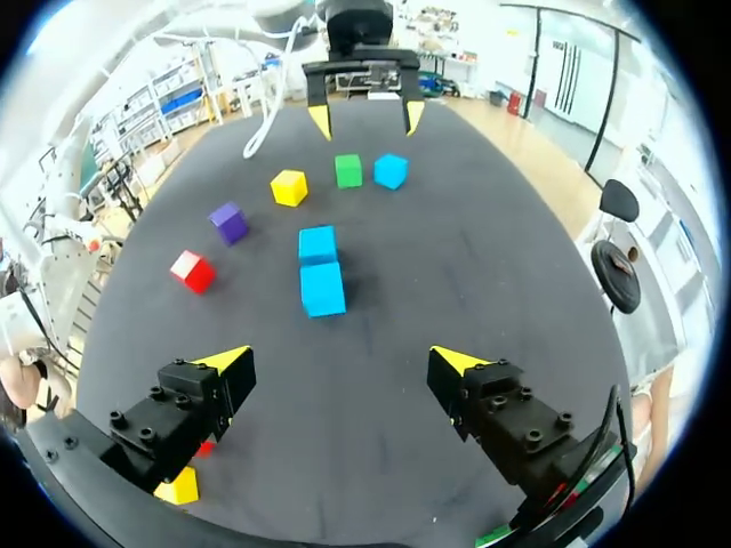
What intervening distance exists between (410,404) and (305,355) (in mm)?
85

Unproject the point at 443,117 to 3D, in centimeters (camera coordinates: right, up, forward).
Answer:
(21.9, 34.2, 45.1)

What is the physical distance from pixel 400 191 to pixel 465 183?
0.325 feet

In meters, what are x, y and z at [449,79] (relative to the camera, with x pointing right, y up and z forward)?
(1.785, 3.297, 3.057)

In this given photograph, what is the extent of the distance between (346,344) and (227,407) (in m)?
0.114

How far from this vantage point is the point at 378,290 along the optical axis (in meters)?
0.202

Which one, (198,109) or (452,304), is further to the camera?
(198,109)

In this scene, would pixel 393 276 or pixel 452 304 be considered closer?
pixel 452 304

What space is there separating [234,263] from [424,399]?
8.39 inches

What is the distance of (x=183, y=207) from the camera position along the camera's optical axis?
0.304 meters

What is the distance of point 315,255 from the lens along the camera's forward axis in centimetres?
19.2

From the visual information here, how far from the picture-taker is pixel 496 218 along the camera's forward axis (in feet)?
0.811

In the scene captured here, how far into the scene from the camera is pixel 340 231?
24.6 centimetres

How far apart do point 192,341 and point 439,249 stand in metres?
0.249

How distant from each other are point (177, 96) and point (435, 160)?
4.914 meters

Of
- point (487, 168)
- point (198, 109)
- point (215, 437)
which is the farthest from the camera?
point (198, 109)

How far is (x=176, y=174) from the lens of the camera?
0.383 metres

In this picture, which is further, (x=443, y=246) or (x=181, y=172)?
(x=181, y=172)

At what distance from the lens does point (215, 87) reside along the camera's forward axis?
2751 mm

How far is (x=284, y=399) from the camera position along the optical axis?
0.151m

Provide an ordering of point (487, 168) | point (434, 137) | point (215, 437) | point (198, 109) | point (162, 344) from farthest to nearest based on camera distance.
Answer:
point (198, 109) → point (434, 137) → point (487, 168) → point (162, 344) → point (215, 437)

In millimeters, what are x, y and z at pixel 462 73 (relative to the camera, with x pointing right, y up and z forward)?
(2040, 3453, 2956)

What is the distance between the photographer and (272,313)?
0.637 feet
